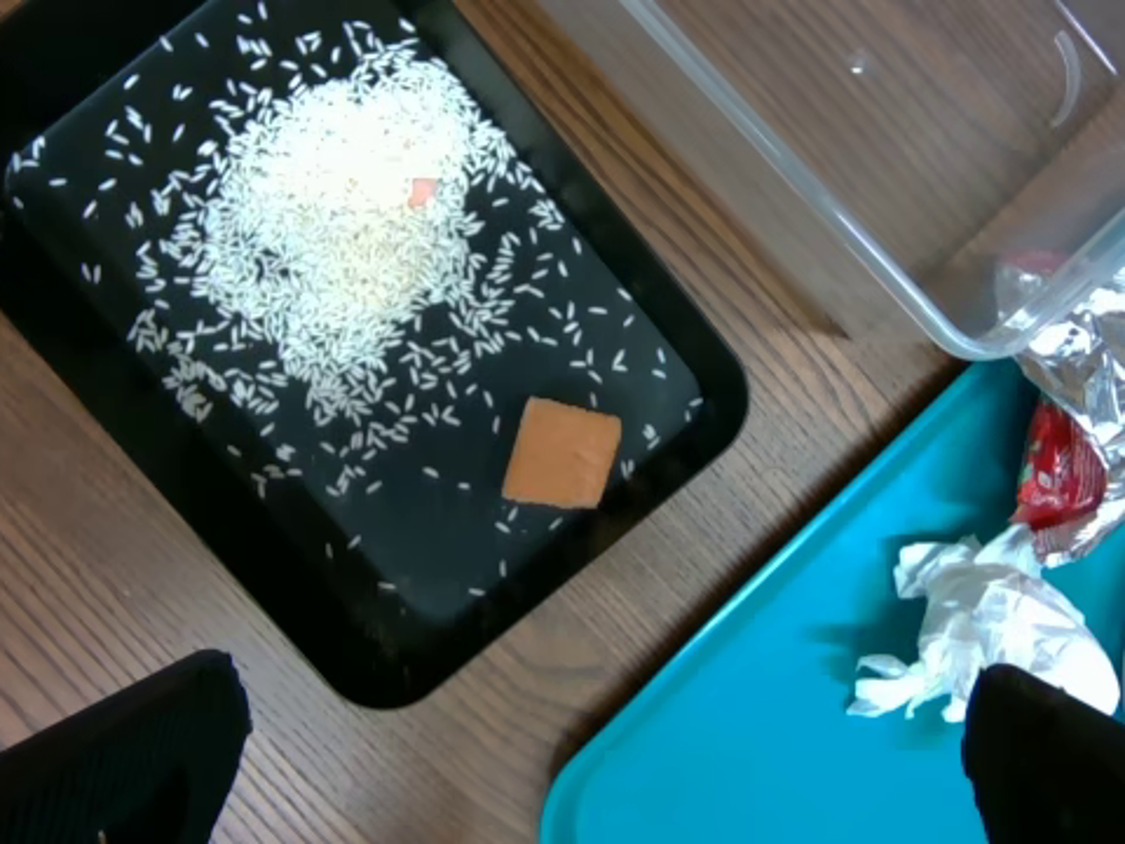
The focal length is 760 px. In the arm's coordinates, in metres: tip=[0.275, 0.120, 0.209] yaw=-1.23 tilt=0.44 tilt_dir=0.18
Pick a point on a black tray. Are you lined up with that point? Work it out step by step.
Black tray: pixel (38, 62)
Where the gripper would land: (567, 501)
Offset right in the image ≈ -0.191 m
Offset up in the image ≈ 0.157 m
Image right, in the arm's axes = (cos(yaw), sin(yaw)) = (cos(-1.23), sin(-1.23)) = (0.334, -0.942)
Image up, in the arm's axes = (-sin(yaw), cos(yaw)) = (0.942, 0.334)
Move = offset right · image right + offset up · image up = -0.191 · (0.334, -0.942) + 0.157 · (0.942, 0.334) = (0.084, 0.232) m
Target = tip + move = (0.275, 0.120) + (0.084, 0.232) = (0.359, 0.352) m
Length of the move = √(0.084² + 0.232²) = 0.247 m
Lined up (within 0.02 m)? 0.247 ≥ 0.02, so no
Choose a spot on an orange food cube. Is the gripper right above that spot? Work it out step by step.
Orange food cube: pixel (570, 434)
Where the gripper would land: (567, 501)
Offset right in the image ≈ 0.000 m
Offset up in the image ≈ 0.025 m
Image right, in the arm's axes = (cos(yaw), sin(yaw)) = (cos(-1.23), sin(-1.23)) = (0.334, -0.942)
Image up, in the arm's axes = (-sin(yaw), cos(yaw)) = (0.942, 0.334)
Move = offset right · image right + offset up · image up = 0.000 · (0.334, -0.942) + 0.025 · (0.942, 0.334) = (0.024, 0.008) m
Target = tip + move = (0.275, 0.120) + (0.024, 0.008) = (0.299, 0.128) m
Length of the move = √(0.024² + 0.008²) = 0.025 m
Lined up (within 0.02 m)? 0.025 ≥ 0.02, so no
